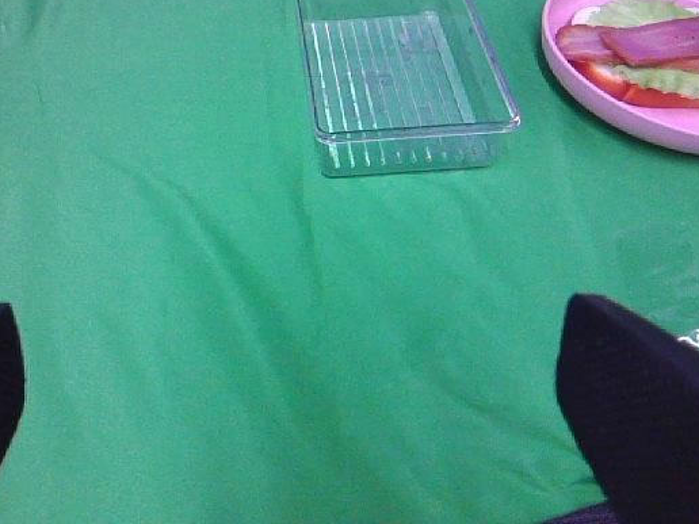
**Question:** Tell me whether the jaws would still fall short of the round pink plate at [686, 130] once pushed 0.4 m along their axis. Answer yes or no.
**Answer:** no

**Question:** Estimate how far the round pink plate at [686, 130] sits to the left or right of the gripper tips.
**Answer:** right: 267 mm

